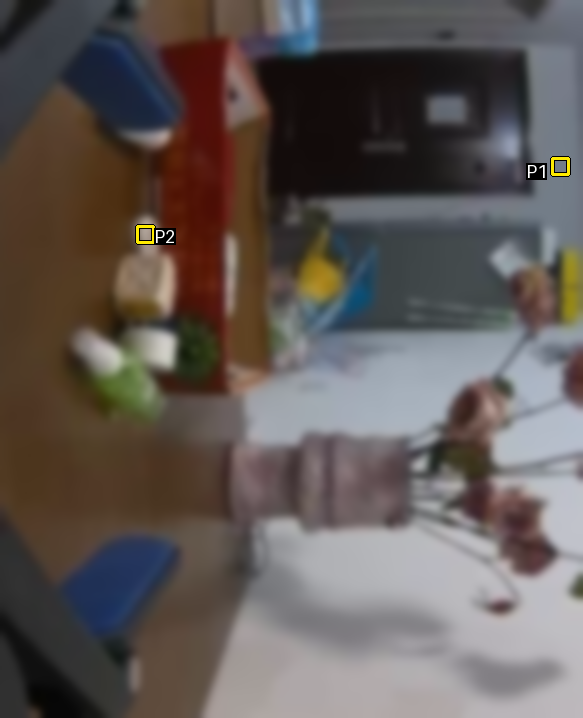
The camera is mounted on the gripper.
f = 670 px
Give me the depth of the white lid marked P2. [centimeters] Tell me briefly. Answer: The white lid marked P2 sits 54.8cm from the camera.
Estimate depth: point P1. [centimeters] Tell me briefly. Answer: In this image, the depth of point P1 is roughly 474.6cm.
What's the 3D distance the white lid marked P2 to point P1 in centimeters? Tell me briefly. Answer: The Euclidean distance from the white lid marked P2 to point P1 measures 494.3cm.
